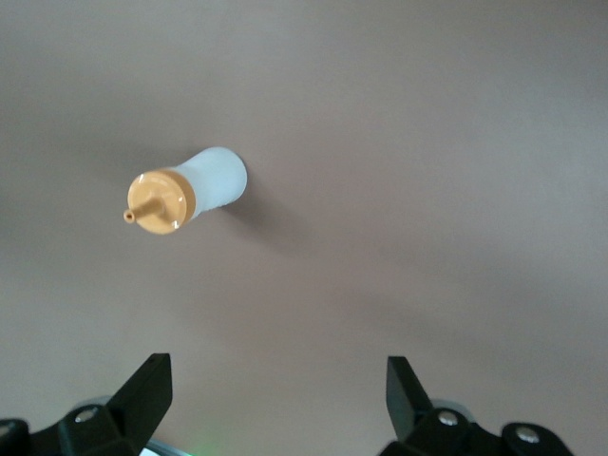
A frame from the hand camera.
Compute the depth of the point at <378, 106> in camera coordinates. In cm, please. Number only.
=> 41
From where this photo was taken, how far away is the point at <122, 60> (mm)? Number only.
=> 430
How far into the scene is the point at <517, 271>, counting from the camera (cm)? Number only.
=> 44
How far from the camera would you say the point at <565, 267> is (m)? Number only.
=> 0.43
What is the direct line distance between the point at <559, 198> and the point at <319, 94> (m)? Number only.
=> 0.29
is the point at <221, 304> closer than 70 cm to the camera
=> yep
